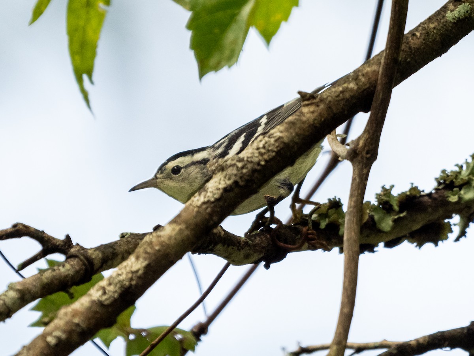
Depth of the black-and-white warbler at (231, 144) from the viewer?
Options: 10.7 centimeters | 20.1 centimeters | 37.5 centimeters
37.5 centimeters
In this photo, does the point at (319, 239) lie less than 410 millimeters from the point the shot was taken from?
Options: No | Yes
Yes
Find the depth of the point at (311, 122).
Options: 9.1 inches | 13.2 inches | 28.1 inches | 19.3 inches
9.1 inches
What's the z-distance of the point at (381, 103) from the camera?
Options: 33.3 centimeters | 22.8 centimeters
22.8 centimeters
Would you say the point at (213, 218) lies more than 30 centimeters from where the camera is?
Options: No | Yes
No
